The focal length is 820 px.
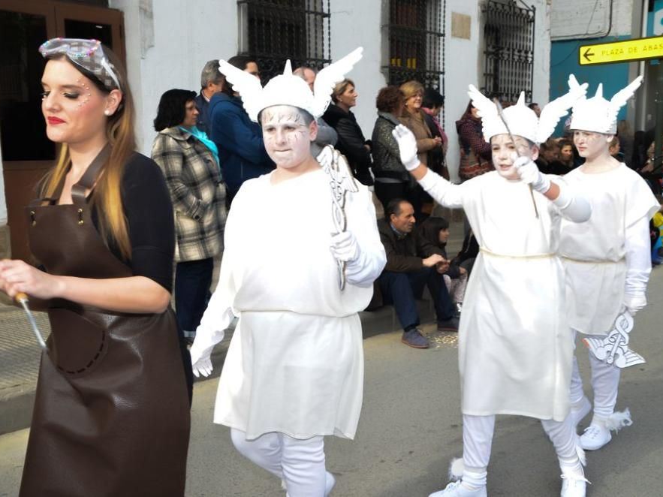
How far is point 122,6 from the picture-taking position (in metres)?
8.05

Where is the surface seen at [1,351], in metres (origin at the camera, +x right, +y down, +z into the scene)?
(-2.14, 0.67, 5.34)

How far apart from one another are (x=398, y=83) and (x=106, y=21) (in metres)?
4.43

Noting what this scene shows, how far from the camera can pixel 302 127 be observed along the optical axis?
9.58ft

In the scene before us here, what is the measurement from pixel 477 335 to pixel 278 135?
1.36 meters

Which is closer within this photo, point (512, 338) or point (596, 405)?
point (512, 338)

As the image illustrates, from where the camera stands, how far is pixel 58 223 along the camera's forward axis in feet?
6.93

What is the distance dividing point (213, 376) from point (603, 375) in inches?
98.7

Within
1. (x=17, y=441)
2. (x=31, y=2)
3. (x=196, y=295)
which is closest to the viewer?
(x=17, y=441)

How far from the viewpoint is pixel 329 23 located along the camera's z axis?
991 centimetres

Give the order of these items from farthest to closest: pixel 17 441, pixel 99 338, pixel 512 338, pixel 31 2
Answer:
1. pixel 31 2
2. pixel 17 441
3. pixel 512 338
4. pixel 99 338

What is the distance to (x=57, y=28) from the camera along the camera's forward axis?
24.9 feet

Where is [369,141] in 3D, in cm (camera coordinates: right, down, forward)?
(36, -102, 785)

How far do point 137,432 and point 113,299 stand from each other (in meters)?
0.36

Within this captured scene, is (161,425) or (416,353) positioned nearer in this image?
(161,425)

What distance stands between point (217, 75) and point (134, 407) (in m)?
4.55

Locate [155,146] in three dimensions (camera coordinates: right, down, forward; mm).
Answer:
(-1184, -683, 5521)

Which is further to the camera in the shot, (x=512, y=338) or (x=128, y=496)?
(x=512, y=338)

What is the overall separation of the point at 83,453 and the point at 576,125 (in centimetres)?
316

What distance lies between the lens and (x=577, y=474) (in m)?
3.72

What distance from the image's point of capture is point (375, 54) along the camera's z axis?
10.7 meters

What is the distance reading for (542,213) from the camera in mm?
3532

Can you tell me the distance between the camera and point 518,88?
13.9 metres
